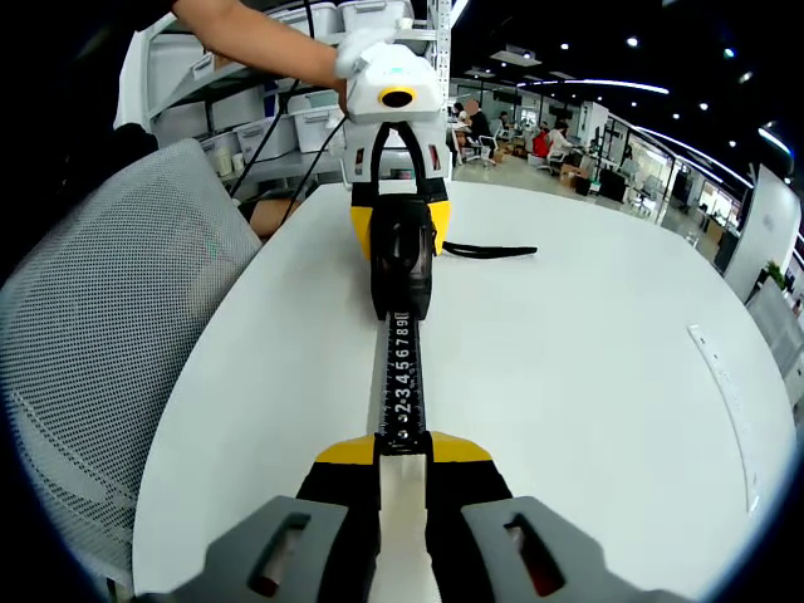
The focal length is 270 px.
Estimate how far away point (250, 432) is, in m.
0.137
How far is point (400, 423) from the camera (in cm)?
12.3
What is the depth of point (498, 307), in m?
0.230
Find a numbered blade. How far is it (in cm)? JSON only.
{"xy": [403, 427], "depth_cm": 12.1}
